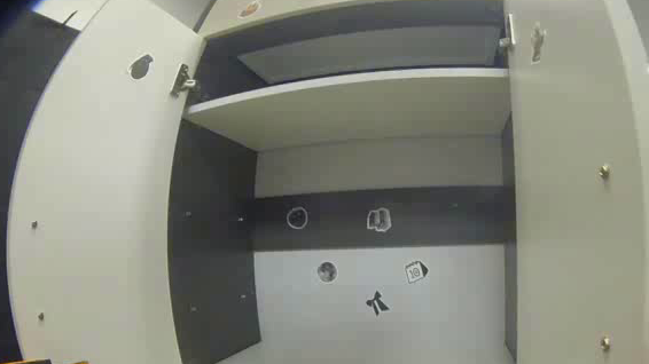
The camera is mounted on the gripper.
**Question:** Work out how far the spot at column 268, row 311 is from the camera's viewpoint.
a: 1467 mm
b: 699 mm
**Answer:** b

**Question:** How far off is the spot at column 646, row 71 from the spot at column 256, row 276?
a: 416 mm
b: 1267 mm
c: 726 mm
d: 239 mm
**Answer:** c

**Question:** Relative to the spot at column 646, row 71, how far back does the spot at column 256, row 276 sit?
a: 611 mm
b: 279 mm
**Answer:** a

**Question:** How far off is the spot at column 299, row 37 from whoever took this picture?
a: 617 mm
b: 303 mm
c: 1257 mm
**Answer:** a

**Question:** Which is nearest the camera out of the spot at column 248, row 44 and the spot at column 619, row 34?
a: the spot at column 619, row 34
b: the spot at column 248, row 44
**Answer:** a

**Question:** Estimate depth: the spot at column 220, row 141.
a: 665 mm
b: 169 mm
c: 1318 mm
d: 336 mm
**Answer:** a

**Question:** Next, the distance between the spot at column 268, row 311 and the spot at column 619, row 34.
a: 1311 mm
b: 732 mm
c: 2348 mm
d: 4207 mm
**Answer:** b

